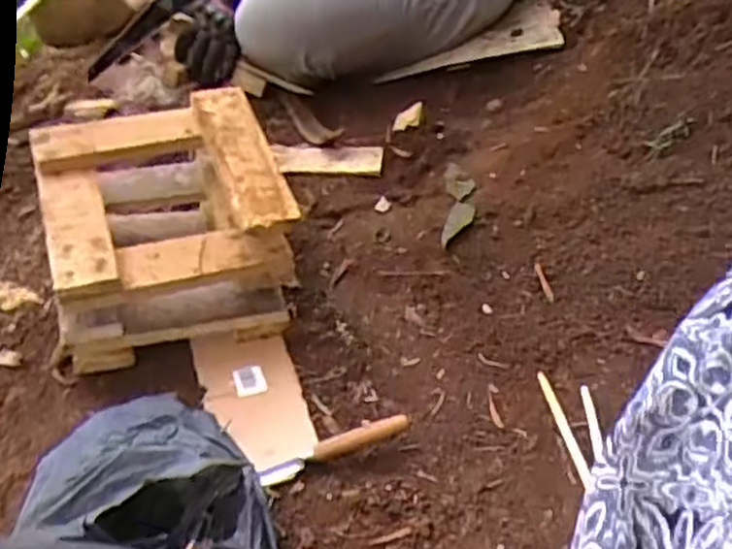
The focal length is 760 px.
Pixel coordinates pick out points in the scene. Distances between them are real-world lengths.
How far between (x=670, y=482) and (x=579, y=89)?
3.642 ft

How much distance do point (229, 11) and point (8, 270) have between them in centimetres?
64.5

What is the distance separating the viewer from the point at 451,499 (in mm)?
705

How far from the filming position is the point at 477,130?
1260 millimetres

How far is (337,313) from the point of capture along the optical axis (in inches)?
36.79

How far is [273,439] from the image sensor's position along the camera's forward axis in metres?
0.78

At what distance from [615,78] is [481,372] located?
1.878ft

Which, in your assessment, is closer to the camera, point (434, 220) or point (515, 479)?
point (515, 479)

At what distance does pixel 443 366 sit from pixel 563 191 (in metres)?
0.33

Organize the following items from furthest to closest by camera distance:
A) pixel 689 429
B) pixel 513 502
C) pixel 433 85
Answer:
pixel 433 85, pixel 513 502, pixel 689 429

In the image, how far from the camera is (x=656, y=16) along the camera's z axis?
1177 millimetres

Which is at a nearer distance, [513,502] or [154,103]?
[513,502]

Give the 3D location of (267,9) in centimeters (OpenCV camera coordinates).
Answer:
(-17.9, -48.2, 138.1)

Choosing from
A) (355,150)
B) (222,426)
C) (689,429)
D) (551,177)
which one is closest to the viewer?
(689,429)

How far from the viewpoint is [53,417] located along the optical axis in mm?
831

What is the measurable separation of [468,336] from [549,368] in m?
0.10

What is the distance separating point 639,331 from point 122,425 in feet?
1.80

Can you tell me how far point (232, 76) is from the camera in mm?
1493

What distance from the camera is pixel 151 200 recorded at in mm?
1026

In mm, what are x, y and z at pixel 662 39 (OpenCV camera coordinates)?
(436, -346, 1118)

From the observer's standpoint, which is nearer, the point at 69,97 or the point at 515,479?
the point at 515,479

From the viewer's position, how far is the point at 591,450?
739 millimetres

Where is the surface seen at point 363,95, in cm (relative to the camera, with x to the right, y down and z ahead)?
(-0.5, -34.5, 146.4)
